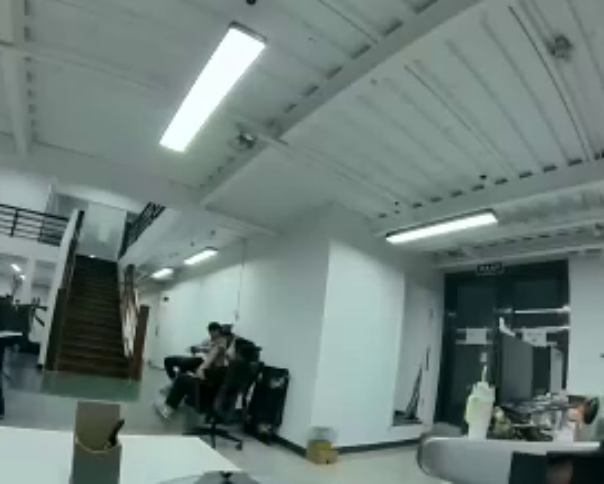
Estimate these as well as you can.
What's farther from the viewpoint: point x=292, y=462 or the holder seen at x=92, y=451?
Point x=292, y=462.
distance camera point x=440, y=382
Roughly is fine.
About 4.7 m.
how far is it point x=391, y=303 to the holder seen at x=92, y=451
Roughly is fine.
About 4.1 m.
